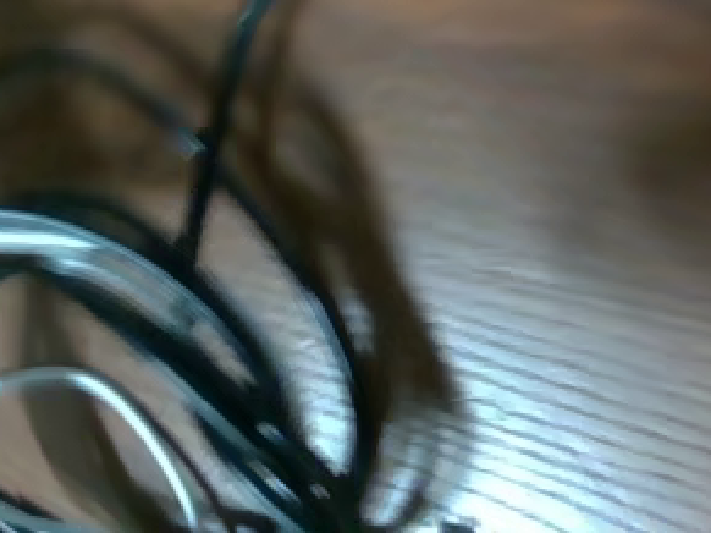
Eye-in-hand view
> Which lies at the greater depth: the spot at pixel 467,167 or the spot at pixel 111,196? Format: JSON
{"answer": "spot at pixel 111,196"}
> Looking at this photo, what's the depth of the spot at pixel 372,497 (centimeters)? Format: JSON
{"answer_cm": 17.0}
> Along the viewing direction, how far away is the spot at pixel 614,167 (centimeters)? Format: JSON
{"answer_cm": 14.3}
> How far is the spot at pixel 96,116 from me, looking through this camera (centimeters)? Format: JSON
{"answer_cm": 18.5}
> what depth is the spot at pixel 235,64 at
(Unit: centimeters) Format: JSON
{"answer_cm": 16.9}
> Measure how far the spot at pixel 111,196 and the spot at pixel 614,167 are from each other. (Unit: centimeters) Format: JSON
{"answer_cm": 11.2}
